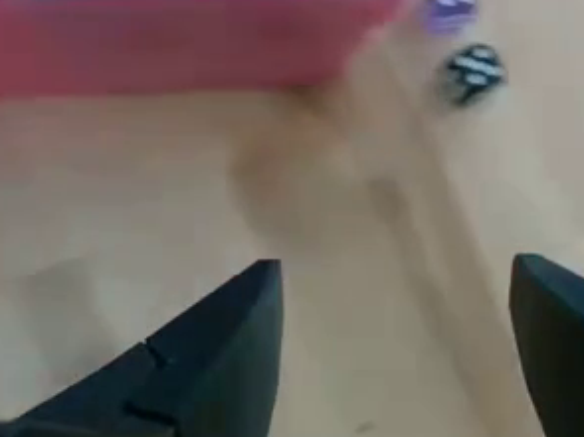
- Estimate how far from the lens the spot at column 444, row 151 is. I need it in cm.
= 18.9
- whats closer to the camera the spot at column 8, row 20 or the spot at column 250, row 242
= spot at column 8, row 20
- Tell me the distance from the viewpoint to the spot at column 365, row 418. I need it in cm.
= 17.5
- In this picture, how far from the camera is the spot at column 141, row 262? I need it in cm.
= 18.0
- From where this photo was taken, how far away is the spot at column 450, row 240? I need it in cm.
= 18.4
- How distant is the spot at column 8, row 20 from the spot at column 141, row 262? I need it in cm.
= 7.1
